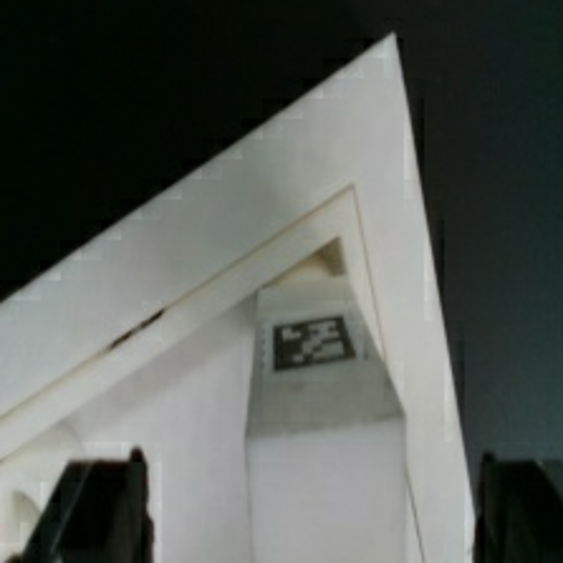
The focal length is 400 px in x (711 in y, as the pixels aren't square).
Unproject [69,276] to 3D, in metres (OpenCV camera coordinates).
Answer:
(-0.069, -0.001, 0.132)

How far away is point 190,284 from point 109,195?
0.156ft

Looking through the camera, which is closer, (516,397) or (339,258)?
(339,258)

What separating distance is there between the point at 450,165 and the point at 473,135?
0.010 meters

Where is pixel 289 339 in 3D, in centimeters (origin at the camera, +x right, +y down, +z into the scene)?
(0.2, 0.8, 10.2)

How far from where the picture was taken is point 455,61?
149mm

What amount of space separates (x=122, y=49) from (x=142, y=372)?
0.232ft

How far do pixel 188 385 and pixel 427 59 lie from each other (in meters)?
0.118

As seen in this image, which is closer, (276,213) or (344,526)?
(344,526)

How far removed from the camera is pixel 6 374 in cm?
13.6

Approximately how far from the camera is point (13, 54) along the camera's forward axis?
14.9cm

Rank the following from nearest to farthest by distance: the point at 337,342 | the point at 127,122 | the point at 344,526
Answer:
the point at 344,526 < the point at 337,342 < the point at 127,122

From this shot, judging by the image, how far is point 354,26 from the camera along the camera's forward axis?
0.484 feet

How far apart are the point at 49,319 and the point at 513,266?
173 mm

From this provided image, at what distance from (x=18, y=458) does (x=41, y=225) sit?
5.0 cm

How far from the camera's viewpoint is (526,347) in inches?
6.48

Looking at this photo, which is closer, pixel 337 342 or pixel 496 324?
pixel 337 342

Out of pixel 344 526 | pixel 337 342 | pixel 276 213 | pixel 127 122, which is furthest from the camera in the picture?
pixel 127 122

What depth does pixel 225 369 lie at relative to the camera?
16.3cm

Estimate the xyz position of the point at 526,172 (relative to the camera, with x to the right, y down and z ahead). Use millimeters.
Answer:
(96, -24, 155)

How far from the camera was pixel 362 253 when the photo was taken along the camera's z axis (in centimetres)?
13.1

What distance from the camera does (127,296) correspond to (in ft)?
0.436

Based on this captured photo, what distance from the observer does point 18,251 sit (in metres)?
0.159
